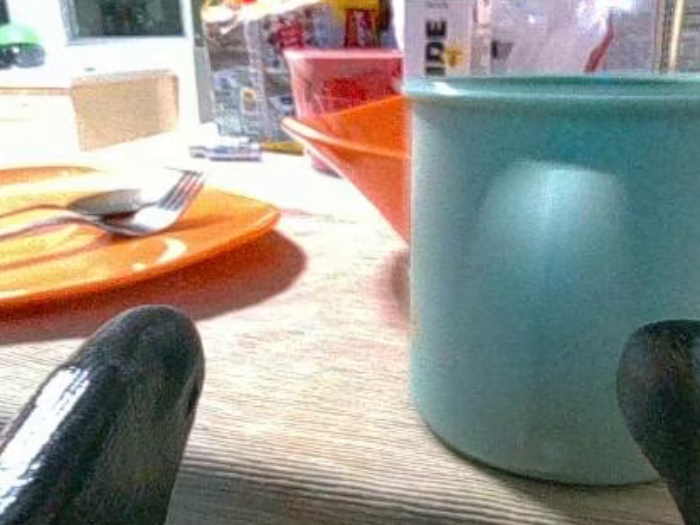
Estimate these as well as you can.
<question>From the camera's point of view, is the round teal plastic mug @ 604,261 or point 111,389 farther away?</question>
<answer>The round teal plastic mug @ 604,261.</answer>
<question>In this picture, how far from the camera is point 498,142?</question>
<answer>I'd estimate 12.0 centimeters.</answer>
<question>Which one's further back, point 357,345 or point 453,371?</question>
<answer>Looks like point 357,345.</answer>
